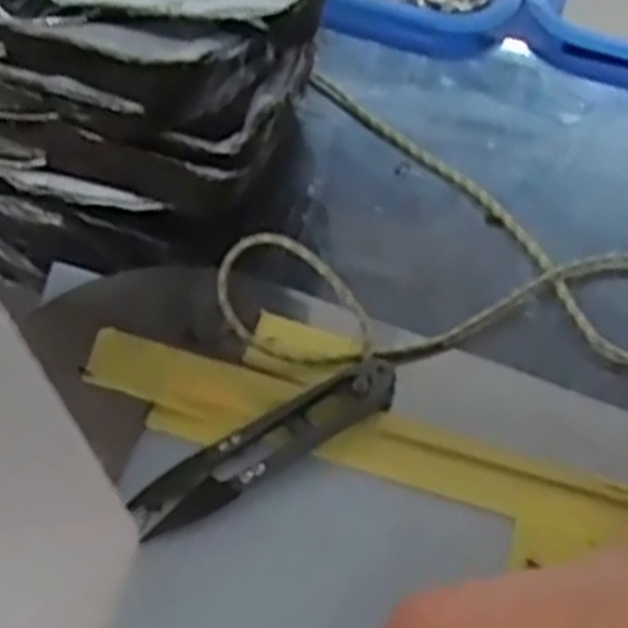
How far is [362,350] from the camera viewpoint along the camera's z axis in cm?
34.4

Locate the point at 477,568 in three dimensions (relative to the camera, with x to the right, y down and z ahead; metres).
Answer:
(0.054, 0.084, 0.305)

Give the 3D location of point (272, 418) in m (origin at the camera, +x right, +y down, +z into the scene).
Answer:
(-0.015, 0.037, 0.329)

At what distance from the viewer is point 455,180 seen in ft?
1.34

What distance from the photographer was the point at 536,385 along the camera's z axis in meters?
0.35

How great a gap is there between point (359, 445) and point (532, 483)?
6.1 centimetres

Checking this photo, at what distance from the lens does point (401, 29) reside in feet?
1.57

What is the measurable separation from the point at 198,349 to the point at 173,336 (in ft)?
0.04

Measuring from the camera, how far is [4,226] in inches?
17.44

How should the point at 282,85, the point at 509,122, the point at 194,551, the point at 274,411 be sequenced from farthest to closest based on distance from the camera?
the point at 509,122
the point at 282,85
the point at 274,411
the point at 194,551

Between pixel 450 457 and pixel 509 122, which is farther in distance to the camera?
pixel 509 122

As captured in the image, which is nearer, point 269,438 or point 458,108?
point 269,438

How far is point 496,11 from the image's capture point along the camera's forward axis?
48.6 centimetres

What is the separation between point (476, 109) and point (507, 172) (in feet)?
0.14

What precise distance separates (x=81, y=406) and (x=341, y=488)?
0.320ft

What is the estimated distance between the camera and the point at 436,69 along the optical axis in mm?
460

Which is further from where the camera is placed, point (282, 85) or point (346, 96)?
point (346, 96)

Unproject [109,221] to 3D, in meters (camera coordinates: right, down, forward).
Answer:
(-0.086, -0.039, 0.392)

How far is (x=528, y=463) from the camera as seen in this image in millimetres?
326

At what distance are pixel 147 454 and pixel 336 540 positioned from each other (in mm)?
72

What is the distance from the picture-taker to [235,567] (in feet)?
0.98

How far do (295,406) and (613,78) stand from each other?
0.808 feet

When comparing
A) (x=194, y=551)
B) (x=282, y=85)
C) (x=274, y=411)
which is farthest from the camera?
(x=282, y=85)
